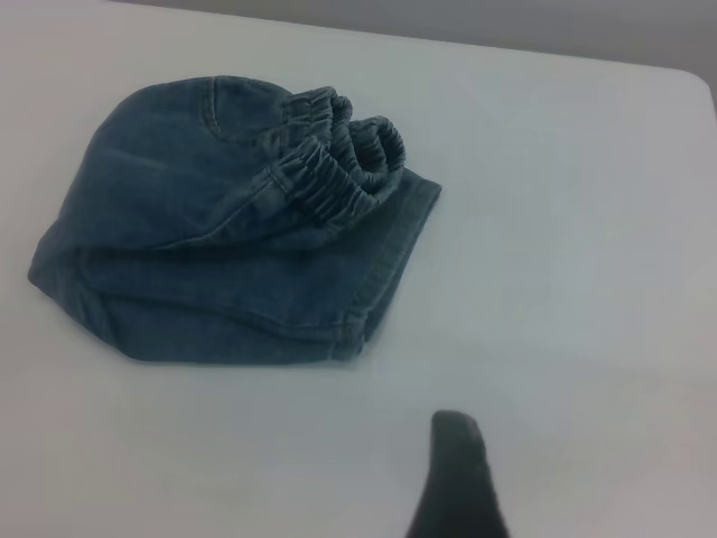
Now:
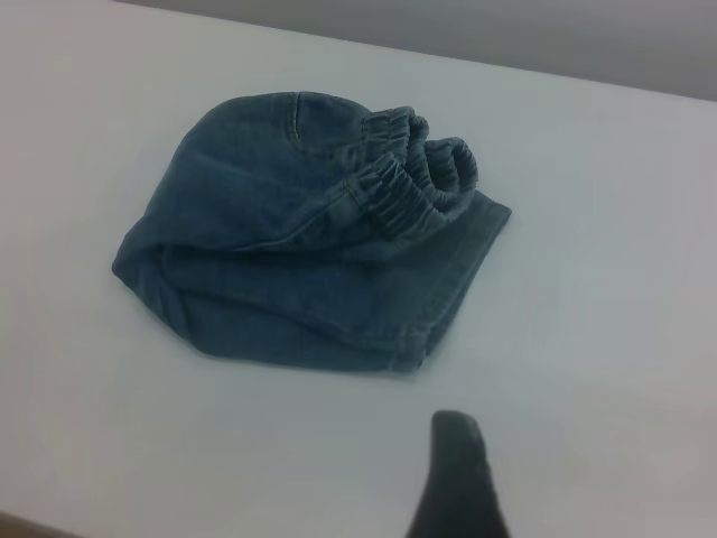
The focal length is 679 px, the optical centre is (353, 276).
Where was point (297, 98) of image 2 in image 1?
[213, 83]
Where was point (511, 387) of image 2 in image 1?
[451, 365]
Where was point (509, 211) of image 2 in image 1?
[439, 187]
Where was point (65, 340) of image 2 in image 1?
out of view
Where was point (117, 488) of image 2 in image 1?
[48, 509]
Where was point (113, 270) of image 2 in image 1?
[30, 279]
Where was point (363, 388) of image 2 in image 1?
[302, 380]
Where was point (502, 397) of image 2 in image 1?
[443, 376]
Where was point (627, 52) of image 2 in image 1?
[546, 19]
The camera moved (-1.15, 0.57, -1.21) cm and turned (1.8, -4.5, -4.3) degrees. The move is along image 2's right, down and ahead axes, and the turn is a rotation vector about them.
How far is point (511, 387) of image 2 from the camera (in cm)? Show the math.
In image 1: (451, 365)
Lens distortion: small
Corrected for the turn = (451, 365) rotated by (-1.8, 4.5, 4.3) degrees = (499, 397)
Shift in x = 499 - 511 = -12 px
Pixels from centre = 499 - 353 = 146 px
Depth = (focal length * move right - pixels from centre * move ahead) / shift = (679 * (-1.15) - 146 * (-1.21)) / (-12) = (-780.85 - (-176.66)) / (-12) = -604.19 / (-12) = 50.3 cm
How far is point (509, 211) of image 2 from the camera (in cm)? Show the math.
In image 1: (439, 187)
Lens distortion: small
Corrected for the turn = (439, 187) rotated by (-1.8, 4.5, 4.3) degrees = (499, 216)
Shift in x = 499 - 509 = -10 px
Pixels from centre = 499 - 353 = 146 px
Depth = (focal length * move right - pixels from centre * move ahead) / shift = (679 * (-1.15) - 146 * (-1.21)) / (-10) = (-780.85 - (-176.66)) / (-10) = -604.19 / (-10) = 60.4 cm
